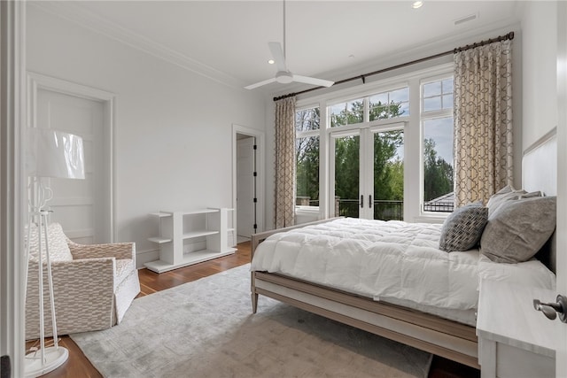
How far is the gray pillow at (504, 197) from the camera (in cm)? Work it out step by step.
Edge pixels: (488, 215), (526, 191)
Real size: about 34.7 cm
Apparent size = sqrt((526 - 488)^2 + (215 - 191)^2) = 45 px
Focal length: about 270 px
Distance = focal length * real size / apparent size = 270 * 34.7 / 45 = 208.2 cm
